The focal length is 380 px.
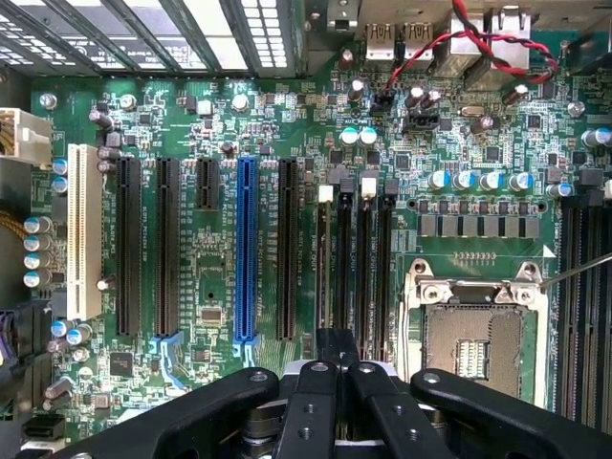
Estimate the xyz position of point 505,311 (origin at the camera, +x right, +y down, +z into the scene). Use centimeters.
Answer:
(10.2, 3.9, 19.1)

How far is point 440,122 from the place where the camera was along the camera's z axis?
0.191 meters

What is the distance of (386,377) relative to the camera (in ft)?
0.355

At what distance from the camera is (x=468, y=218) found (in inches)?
7.34

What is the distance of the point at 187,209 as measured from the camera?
195mm

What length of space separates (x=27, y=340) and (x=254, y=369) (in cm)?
13.9

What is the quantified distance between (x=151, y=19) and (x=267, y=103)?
0.215ft

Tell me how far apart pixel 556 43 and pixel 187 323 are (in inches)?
9.12

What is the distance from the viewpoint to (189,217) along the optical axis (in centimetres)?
19.5

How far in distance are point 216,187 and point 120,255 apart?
58 millimetres

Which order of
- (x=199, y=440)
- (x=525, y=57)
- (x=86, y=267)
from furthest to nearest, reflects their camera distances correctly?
(x=86, y=267)
(x=525, y=57)
(x=199, y=440)

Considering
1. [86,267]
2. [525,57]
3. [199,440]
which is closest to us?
[199,440]

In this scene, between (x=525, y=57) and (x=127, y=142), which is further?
(x=127, y=142)

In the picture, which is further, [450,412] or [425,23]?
[425,23]

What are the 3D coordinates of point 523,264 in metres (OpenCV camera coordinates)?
(0.112, 0.016, 0.191)

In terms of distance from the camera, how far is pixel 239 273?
0.609 ft

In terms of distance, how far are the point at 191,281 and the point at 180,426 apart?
0.393 ft

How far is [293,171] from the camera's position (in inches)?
7.29

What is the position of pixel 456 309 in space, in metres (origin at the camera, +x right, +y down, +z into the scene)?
(0.077, 0.038, 0.191)

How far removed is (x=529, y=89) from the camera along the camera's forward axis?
0.622 feet

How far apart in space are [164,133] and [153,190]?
30mm

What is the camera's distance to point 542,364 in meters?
0.192

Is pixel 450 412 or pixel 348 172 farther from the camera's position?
pixel 348 172
